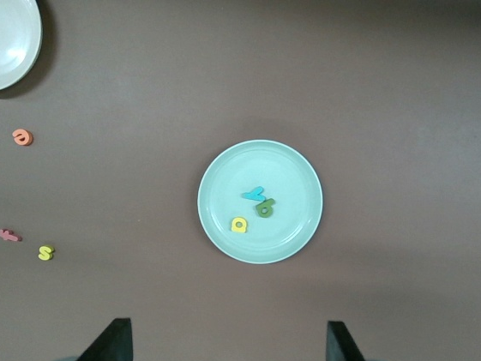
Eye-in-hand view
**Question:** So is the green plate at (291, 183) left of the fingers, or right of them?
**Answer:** Easy: right.

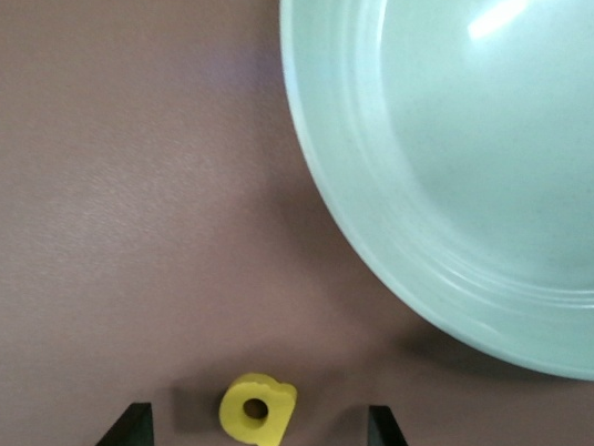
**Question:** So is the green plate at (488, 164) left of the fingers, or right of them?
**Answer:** Easy: right.

